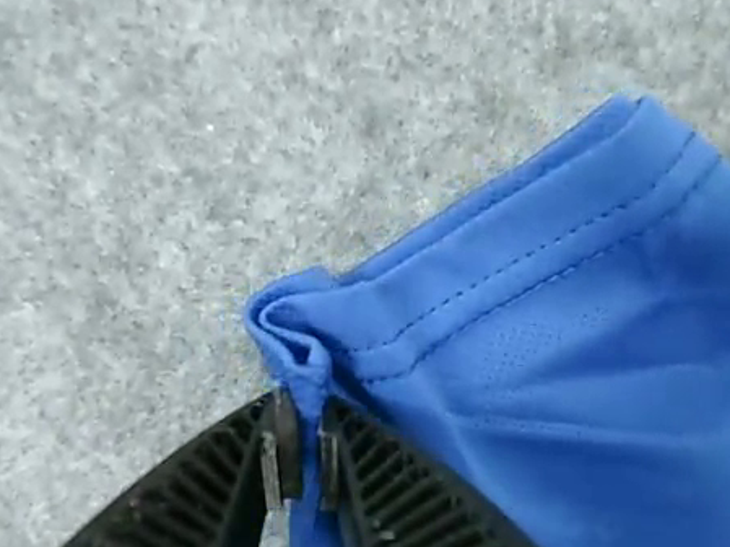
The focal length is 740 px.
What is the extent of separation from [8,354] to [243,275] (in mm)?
44

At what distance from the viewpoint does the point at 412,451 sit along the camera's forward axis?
0.108 metres

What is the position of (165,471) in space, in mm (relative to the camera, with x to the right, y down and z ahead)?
(-28, 28, 102)

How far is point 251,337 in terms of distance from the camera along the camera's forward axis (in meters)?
0.135

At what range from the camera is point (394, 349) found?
0.130 metres

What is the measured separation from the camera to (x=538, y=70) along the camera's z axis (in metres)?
0.139

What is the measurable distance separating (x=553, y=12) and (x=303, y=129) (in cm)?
5.1

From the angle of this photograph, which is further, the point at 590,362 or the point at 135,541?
the point at 590,362

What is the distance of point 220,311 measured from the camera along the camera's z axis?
0.440ft

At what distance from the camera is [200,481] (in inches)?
4.01

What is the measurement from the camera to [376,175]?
0.136 metres

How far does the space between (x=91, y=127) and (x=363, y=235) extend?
5.2 centimetres

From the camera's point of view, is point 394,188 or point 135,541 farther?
point 394,188

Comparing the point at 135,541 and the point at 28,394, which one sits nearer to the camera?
the point at 135,541

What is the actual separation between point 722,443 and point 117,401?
107 mm

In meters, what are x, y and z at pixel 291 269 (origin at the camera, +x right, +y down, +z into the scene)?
(-0.013, -0.001, 0.135)

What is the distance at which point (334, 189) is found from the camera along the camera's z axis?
136 millimetres
